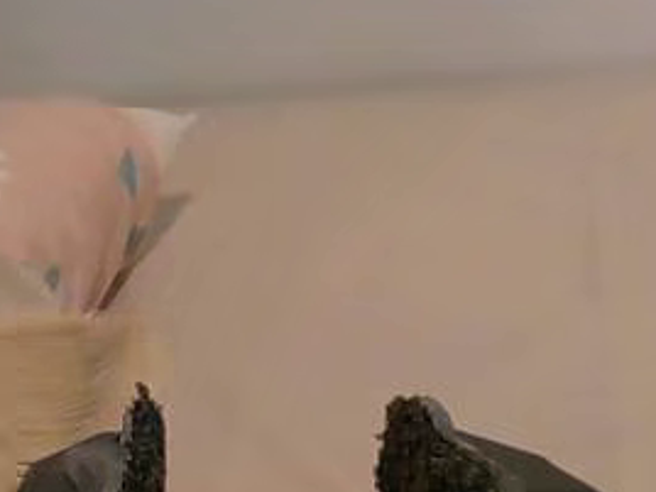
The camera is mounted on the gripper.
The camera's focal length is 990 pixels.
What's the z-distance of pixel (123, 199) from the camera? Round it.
About 68 centimeters from the camera.
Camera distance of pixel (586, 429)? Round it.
About 55 centimeters from the camera.
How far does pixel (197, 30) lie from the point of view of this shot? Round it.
Approximately 96 centimeters.
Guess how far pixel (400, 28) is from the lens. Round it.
94 centimeters or so.
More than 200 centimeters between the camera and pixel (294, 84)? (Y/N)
N
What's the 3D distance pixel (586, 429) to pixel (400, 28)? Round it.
Best guess: 49 centimeters.
